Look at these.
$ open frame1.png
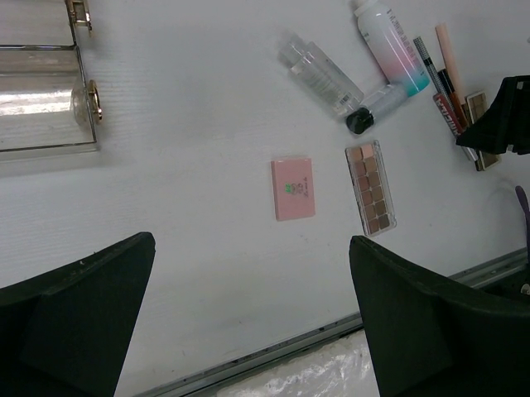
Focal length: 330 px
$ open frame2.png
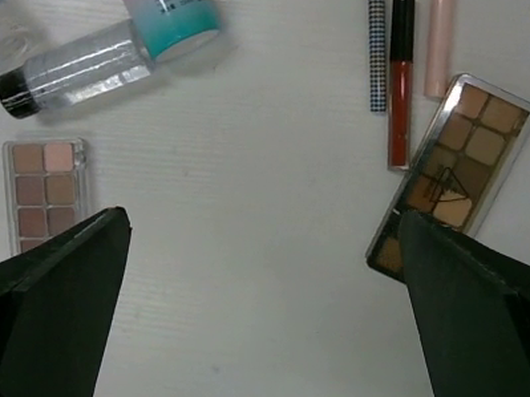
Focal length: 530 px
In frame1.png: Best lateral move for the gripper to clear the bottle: left.
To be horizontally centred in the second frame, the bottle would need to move right.
